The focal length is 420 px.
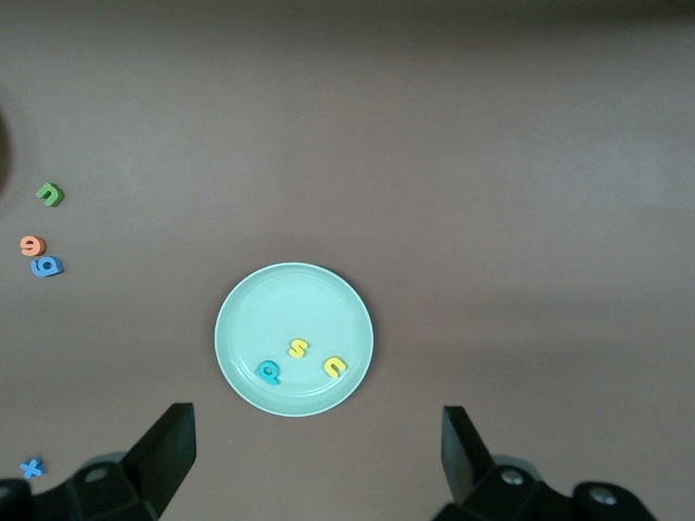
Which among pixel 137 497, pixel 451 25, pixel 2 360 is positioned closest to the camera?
pixel 137 497

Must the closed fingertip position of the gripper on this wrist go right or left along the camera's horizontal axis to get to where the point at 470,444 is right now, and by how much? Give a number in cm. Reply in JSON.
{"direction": "right", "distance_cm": 4.5}

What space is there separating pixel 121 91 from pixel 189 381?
0.381 metres

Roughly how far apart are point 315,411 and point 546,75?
0.510m

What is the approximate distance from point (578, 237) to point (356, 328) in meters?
0.306

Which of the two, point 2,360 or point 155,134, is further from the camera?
point 2,360

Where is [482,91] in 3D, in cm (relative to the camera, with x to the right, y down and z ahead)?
(16.3, -21.0, 51.6)

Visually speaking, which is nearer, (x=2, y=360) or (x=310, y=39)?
(x=310, y=39)

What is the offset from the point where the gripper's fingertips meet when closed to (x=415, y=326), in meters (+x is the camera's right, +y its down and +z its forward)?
(0.096, 0.024, 0.384)

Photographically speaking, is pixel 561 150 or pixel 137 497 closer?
pixel 137 497

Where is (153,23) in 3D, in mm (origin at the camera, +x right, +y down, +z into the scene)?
(-241, -294, 511)

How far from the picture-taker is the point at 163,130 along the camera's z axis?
524 millimetres

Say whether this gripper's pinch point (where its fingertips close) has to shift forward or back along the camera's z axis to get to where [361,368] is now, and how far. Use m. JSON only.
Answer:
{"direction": "forward", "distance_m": 0.370}

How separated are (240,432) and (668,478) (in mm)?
584

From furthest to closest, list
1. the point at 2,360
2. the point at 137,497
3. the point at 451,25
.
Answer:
1. the point at 2,360
2. the point at 451,25
3. the point at 137,497

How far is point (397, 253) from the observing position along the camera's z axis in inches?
21.18

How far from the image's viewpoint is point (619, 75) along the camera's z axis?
512 mm

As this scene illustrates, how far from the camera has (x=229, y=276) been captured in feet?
1.782

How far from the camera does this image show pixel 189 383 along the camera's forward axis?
560 millimetres

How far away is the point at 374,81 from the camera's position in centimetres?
51.5

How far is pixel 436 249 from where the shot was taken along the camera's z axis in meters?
0.537

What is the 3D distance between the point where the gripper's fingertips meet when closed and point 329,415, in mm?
425

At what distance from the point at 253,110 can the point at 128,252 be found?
0.799 ft

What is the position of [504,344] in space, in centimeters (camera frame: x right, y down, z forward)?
(20.2, 10.8, 54.9)

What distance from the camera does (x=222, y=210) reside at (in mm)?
534

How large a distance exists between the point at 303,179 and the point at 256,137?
0.078 m

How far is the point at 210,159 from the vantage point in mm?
527
